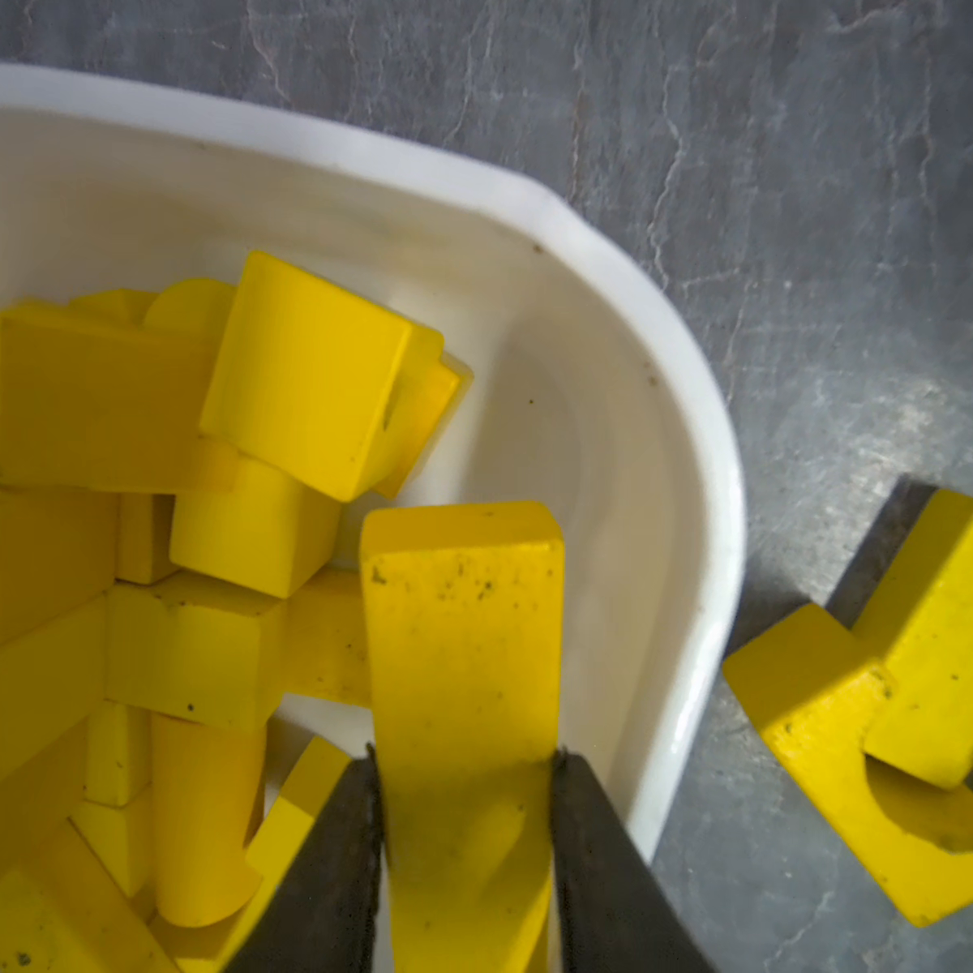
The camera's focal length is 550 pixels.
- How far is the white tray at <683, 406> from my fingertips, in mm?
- The fingertips are 70 millimeters from the white tray at <683, 406>.
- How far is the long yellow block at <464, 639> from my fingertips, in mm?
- The fingertips are 35 millimeters from the long yellow block at <464, 639>.
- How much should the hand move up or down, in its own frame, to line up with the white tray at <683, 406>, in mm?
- The TCP, moving up or down in the end effector's frame to center on the white tray at <683, 406>, needs to go 63 millimeters up.
